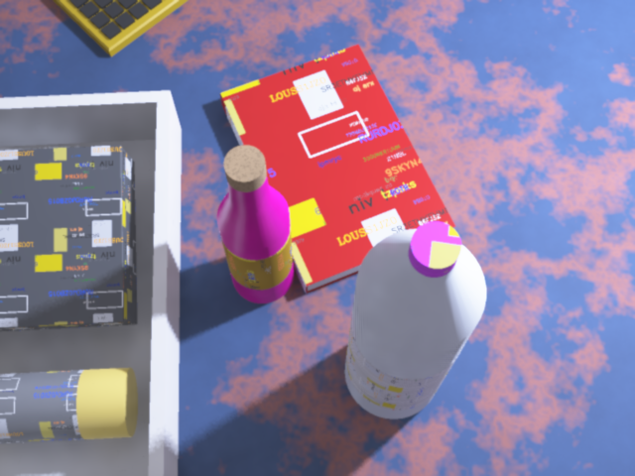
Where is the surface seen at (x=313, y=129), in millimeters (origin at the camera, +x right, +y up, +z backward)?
(-5, 111, -860)

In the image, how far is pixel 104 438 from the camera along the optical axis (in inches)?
29.83

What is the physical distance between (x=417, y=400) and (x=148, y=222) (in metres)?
0.324

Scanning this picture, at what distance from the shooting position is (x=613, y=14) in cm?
94.3

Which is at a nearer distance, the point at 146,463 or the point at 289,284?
the point at 146,463

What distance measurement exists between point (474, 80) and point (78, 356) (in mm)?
497

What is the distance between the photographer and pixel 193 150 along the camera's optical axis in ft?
2.871

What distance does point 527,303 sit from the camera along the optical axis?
2.661ft

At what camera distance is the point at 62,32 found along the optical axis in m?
0.932

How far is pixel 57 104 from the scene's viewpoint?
80.9cm

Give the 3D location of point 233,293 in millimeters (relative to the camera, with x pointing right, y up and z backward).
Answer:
(-81, -53, -815)

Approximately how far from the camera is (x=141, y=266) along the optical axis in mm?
822

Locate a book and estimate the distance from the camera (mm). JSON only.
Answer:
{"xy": [334, 162], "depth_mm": 846}

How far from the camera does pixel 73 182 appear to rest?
0.756 meters

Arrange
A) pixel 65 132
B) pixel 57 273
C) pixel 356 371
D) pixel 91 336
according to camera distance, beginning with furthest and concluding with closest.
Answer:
pixel 65 132 > pixel 91 336 > pixel 57 273 > pixel 356 371

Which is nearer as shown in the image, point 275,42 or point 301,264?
point 301,264

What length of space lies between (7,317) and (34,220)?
88 mm

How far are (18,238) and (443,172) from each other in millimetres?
417
